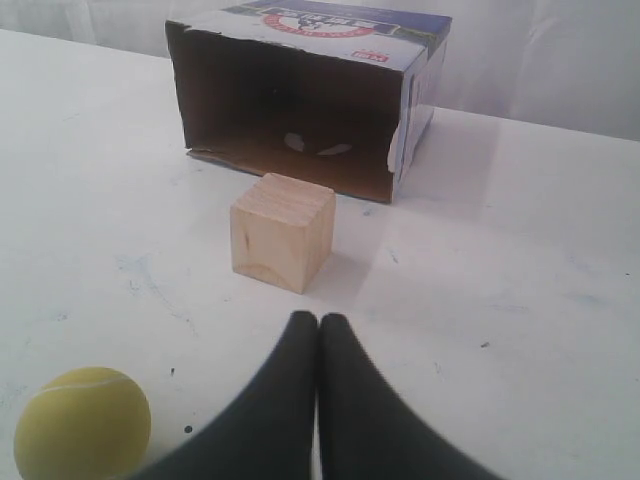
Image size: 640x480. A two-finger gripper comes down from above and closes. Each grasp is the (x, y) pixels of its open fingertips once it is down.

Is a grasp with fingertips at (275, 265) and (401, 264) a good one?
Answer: No

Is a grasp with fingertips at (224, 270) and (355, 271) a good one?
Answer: No

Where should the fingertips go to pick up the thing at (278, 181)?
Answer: [[224, 236], [341, 227]]

